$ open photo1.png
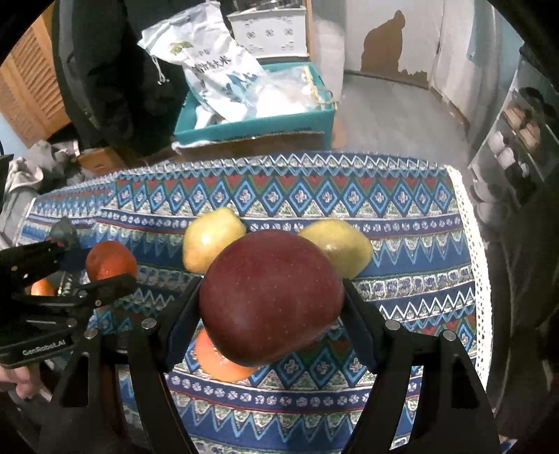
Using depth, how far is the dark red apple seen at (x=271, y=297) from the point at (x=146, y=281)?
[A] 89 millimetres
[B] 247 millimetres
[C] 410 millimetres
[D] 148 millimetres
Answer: B
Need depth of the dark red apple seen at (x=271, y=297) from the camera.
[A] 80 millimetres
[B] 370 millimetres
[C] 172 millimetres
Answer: A
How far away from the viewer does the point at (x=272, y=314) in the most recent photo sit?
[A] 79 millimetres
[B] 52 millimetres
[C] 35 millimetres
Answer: A
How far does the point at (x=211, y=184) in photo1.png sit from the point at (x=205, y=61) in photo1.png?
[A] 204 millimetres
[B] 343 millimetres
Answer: B
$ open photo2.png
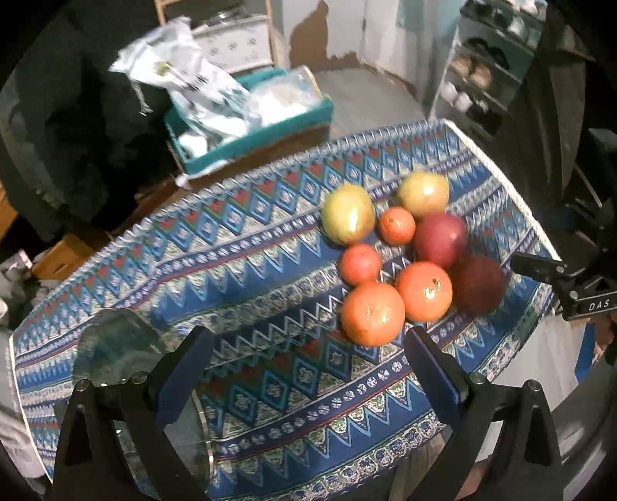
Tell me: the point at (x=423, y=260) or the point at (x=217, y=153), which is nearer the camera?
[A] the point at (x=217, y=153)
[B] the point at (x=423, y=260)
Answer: B
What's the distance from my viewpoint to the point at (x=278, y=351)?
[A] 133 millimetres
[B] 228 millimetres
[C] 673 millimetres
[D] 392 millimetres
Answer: B
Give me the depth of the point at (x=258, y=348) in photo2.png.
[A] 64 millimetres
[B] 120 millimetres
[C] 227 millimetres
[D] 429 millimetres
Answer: C
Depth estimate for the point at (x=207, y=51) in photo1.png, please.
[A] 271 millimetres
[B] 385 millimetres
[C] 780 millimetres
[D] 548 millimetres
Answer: B
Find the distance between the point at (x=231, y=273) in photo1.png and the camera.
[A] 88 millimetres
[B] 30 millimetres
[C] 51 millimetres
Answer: A
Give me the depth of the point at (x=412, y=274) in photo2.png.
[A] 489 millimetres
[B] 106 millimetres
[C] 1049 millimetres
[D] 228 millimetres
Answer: D
